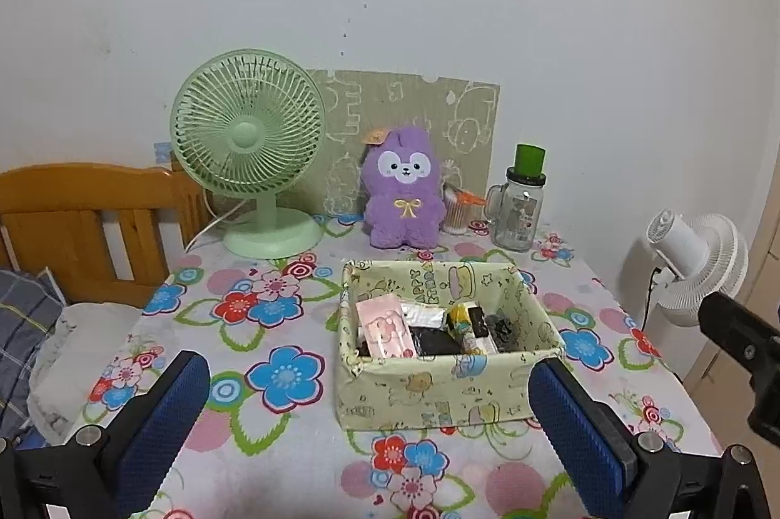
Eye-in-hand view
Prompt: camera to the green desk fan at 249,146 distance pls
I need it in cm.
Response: approx. 47.4 cm

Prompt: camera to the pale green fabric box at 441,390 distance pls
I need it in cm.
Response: approx. 29.4 cm

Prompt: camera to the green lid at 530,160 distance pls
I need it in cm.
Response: approx. 59.7 cm

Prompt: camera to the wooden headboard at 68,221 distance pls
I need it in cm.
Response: approx. 71.4 cm

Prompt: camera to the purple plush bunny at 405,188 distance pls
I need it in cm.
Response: approx. 63.2 cm

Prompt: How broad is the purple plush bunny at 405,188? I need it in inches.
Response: approx. 5.0 in

